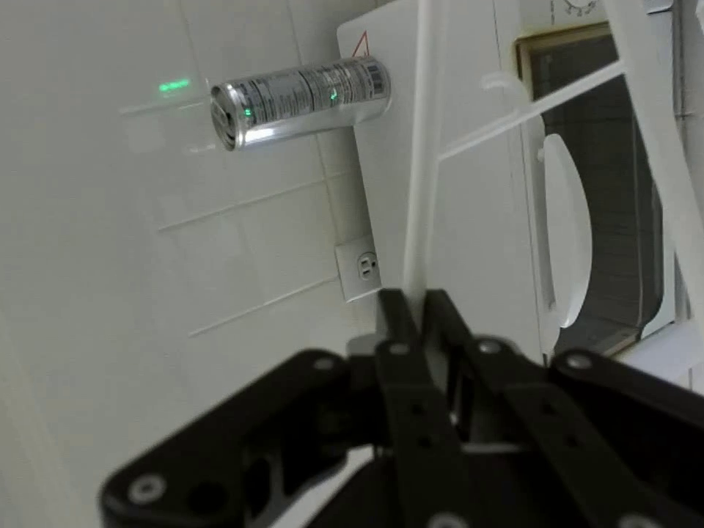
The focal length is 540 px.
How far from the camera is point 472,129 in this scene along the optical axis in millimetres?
434

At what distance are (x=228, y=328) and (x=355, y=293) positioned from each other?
0.515 ft

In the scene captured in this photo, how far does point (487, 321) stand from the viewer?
0.490 metres

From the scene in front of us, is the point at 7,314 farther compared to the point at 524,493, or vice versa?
the point at 7,314

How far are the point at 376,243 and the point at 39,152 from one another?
34.5cm

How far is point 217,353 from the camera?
57.0 centimetres

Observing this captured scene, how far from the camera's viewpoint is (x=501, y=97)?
1.317 ft

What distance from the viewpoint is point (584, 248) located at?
1.294 feet

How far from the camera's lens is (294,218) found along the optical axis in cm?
59.1

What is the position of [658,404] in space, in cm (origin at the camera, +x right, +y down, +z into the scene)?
(5.9, 2.7, 10.9)

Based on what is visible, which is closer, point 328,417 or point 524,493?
point 524,493

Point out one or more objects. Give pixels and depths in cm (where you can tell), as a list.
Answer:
- hanger (422, 162)
- silver can (301, 100): 45.2 cm
- white toaster oven (478, 213): 45.9 cm

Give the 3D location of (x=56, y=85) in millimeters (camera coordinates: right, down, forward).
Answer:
(-261, -158, 461)

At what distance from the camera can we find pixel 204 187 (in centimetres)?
53.7

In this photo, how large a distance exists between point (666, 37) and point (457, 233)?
22.9 centimetres

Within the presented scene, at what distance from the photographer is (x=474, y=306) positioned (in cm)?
50.0

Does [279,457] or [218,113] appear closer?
[279,457]

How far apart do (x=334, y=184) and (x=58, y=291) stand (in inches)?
12.03
